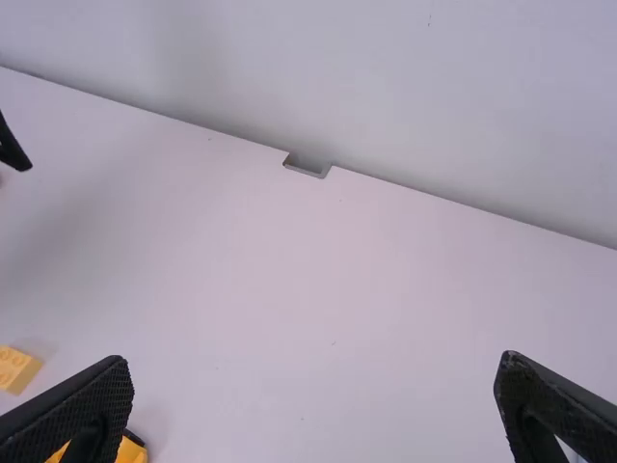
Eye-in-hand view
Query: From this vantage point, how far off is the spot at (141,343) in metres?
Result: 0.373
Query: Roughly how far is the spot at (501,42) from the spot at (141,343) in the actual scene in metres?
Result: 0.457
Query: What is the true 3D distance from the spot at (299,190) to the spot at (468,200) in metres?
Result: 0.227
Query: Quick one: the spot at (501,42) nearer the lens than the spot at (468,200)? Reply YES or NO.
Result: YES
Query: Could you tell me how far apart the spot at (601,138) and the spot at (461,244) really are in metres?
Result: 0.175
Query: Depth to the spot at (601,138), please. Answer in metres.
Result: 0.385
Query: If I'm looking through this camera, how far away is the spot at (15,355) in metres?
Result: 0.345
